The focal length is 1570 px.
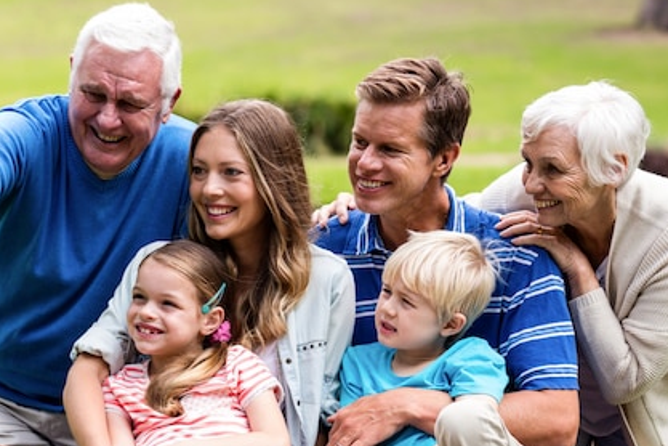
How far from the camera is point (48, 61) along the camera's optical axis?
85.8ft

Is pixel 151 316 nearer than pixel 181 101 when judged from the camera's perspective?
Yes

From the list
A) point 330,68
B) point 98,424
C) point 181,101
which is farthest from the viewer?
point 330,68

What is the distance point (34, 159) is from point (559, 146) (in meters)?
1.41

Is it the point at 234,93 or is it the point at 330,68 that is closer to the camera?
the point at 234,93

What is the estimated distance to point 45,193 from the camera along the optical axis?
4282 mm

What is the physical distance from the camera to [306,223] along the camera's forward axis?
13.7ft

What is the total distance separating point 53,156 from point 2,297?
0.42 metres

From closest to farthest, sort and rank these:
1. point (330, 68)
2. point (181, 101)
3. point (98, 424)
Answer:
1. point (98, 424)
2. point (181, 101)
3. point (330, 68)

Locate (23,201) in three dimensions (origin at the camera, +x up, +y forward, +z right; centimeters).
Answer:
(6, 429, -85)

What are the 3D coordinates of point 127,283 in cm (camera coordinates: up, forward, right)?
(-16, 411, -54)

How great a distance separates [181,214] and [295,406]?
0.69m

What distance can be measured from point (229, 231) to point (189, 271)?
0.17 m

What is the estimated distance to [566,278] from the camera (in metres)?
4.27

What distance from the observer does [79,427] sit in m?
3.91

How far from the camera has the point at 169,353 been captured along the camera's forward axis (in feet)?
13.1

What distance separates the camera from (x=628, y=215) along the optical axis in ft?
14.2

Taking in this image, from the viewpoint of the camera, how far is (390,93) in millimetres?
4097

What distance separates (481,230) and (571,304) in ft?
1.03

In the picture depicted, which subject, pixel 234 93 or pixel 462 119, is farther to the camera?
pixel 234 93

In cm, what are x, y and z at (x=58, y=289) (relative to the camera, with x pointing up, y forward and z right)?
(-18, 431, -76)

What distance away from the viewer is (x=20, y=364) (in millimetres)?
4342

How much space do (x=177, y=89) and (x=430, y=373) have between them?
1068mm
